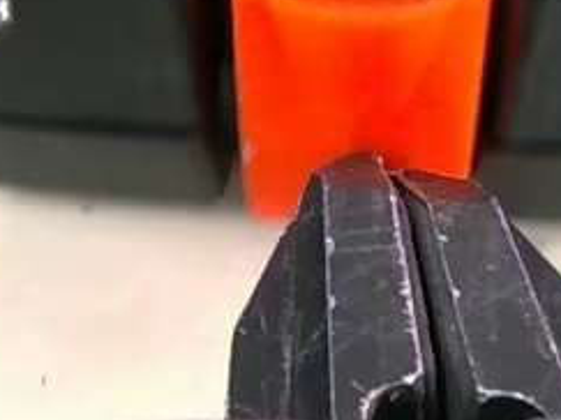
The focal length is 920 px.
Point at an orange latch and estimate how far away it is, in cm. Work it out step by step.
Pixel: (347, 65)
Edges: (237, 77), (482, 87)
Span in pixels = sqrt((482 - 237)**2 + (87 - 77)**2) = 245 px
Real span ~ 2.7 cm
Depth = focal length * real span / span in pixels = 920 * 2.7 / 245 = 10.1 cm
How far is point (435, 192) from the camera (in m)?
0.09
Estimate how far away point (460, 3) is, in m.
0.09
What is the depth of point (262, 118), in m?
0.10
